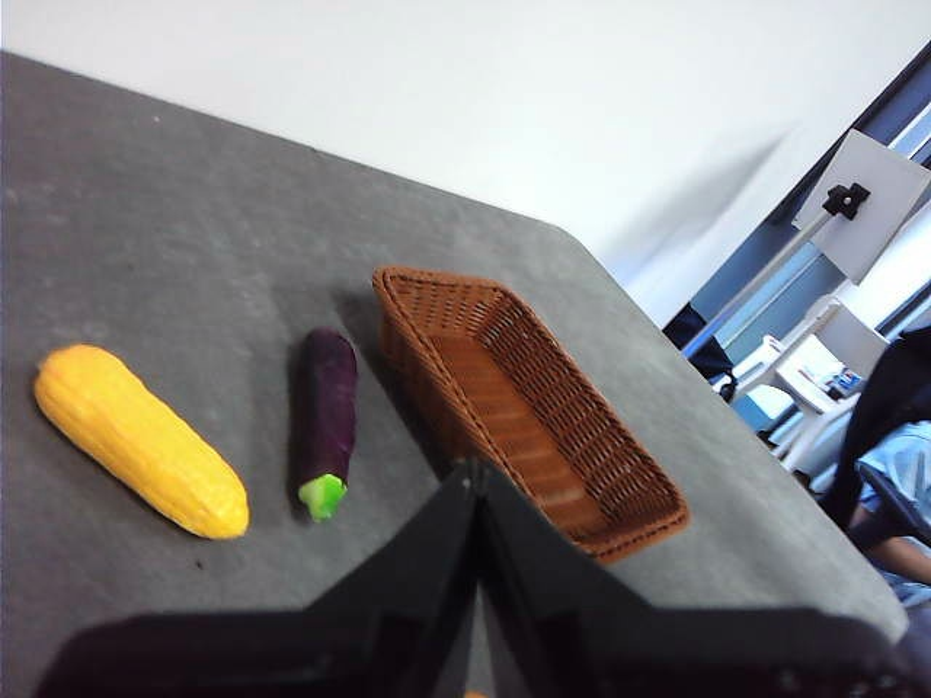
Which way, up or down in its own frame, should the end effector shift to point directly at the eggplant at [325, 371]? Down
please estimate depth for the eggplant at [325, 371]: 45.2 cm
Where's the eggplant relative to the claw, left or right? Left
